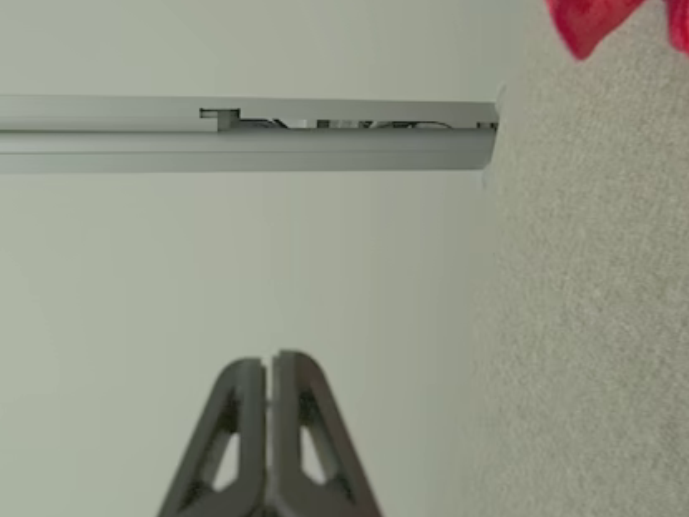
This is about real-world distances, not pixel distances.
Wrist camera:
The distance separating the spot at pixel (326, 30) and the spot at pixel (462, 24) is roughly 11 cm.
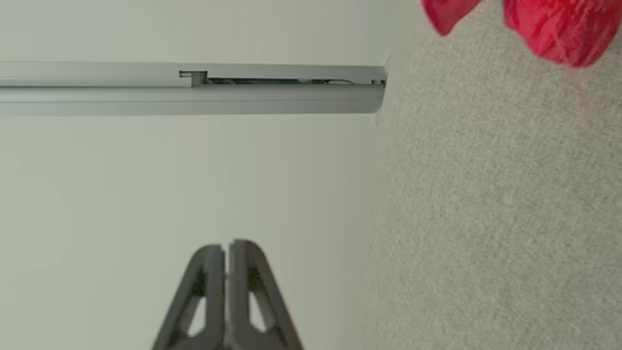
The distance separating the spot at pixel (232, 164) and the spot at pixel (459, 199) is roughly 49 cm.
